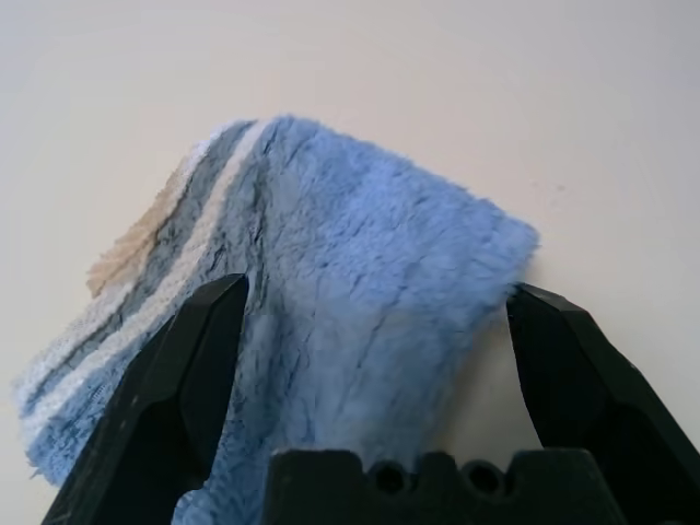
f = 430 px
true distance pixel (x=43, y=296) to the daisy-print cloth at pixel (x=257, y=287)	daisy-print cloth not visible
rag in view	yes
line length pixel (x=489, y=391) to pixel (x=360, y=268)	2.6 inches
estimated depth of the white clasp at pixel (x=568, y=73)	white clasp not found
